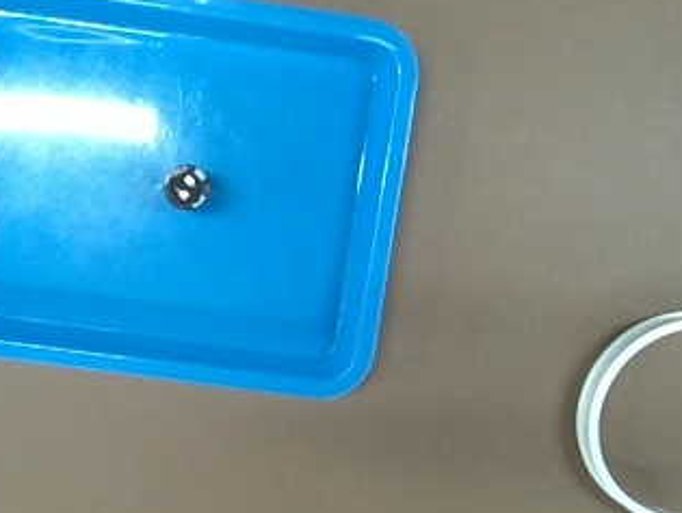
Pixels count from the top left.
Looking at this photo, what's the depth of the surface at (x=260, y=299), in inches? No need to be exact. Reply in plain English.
The depth of the surface at (x=260, y=299) is 24 inches.

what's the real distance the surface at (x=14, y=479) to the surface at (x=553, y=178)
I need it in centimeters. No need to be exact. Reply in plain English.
distance from the surface at (x=14, y=479) to the surface at (x=553, y=178) is roughly 46 centimeters

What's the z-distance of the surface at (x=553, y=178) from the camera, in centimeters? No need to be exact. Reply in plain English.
From the lens, the surface at (x=553, y=178) is about 64 centimeters away.

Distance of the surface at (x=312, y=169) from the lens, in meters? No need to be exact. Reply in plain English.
The z-distance from the camera to the surface at (x=312, y=169) is 0.61 meters.

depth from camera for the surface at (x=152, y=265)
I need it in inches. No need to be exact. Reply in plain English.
The depth of the surface at (x=152, y=265) is 24 inches.

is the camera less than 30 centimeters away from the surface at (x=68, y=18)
no

